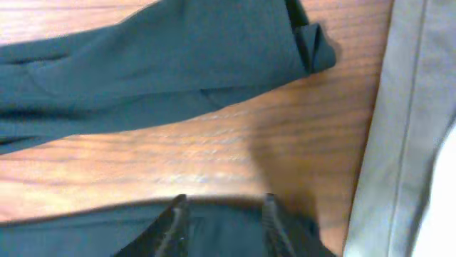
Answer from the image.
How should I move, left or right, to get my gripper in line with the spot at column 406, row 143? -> That's right.
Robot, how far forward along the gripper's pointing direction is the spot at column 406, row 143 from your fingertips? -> The spot at column 406, row 143: 30 mm.
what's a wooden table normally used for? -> Putting things on or working at
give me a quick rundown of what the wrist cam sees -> A wooden surface with dark teal fabric lying across the upper left and more dark fabric along the bottom. Two dark gripper tips poke in at the bottom edge, and something pale grey runs down the right side. The image is fairly blurry.
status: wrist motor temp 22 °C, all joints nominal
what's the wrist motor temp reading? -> The wrist motor temp is 22 °C.
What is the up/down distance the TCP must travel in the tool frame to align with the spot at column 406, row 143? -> Roughly 16 mm up.
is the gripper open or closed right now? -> The gripper looks open, with a gap between its two dark fingertips.
